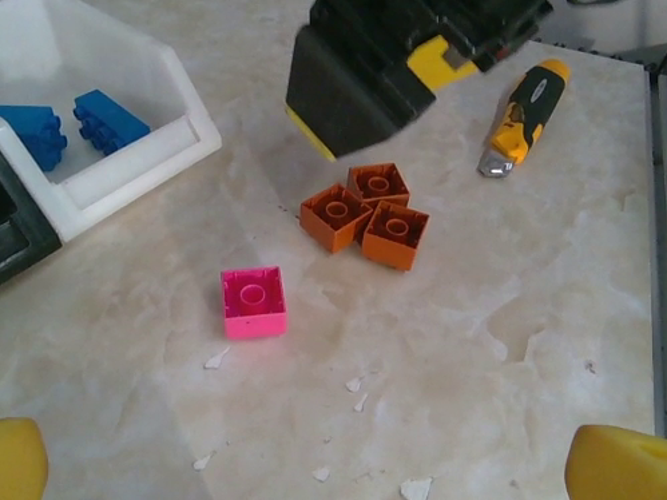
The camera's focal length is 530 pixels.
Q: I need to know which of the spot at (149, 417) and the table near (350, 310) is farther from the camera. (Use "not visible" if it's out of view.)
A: The table near (350, 310)
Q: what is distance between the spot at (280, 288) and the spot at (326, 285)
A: 40 millimetres
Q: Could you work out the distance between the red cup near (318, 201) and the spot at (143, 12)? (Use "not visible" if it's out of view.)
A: not visible
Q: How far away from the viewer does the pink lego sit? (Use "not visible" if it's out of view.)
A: 270 millimetres
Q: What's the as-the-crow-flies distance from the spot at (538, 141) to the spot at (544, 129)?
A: 19 millimetres
